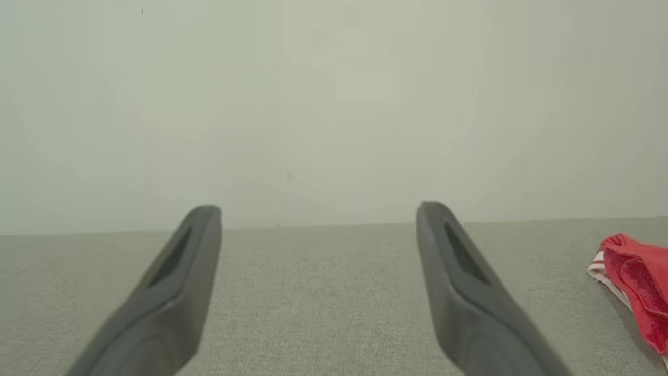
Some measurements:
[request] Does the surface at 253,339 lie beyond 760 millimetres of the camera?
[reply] No.
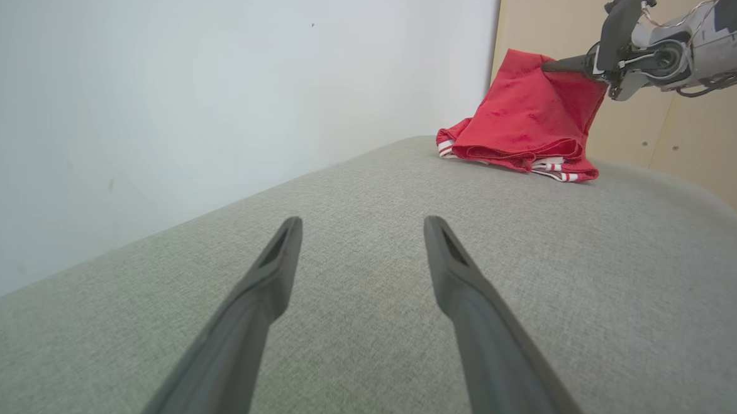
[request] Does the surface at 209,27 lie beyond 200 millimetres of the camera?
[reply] Yes.
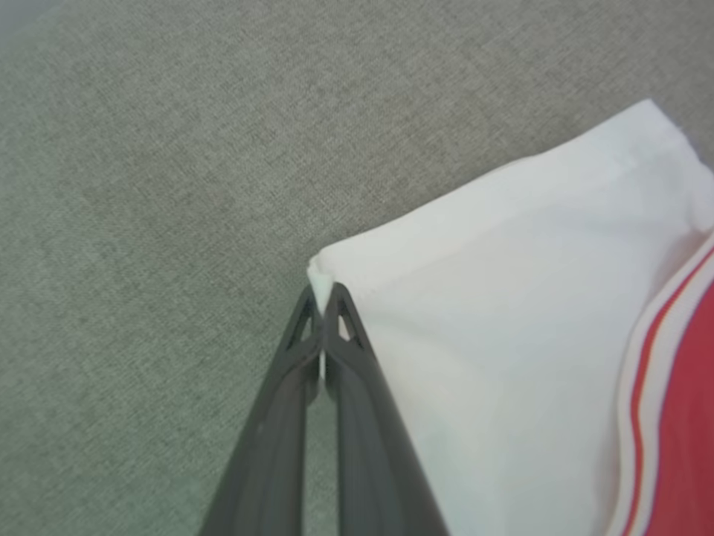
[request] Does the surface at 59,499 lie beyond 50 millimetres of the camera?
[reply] Yes.
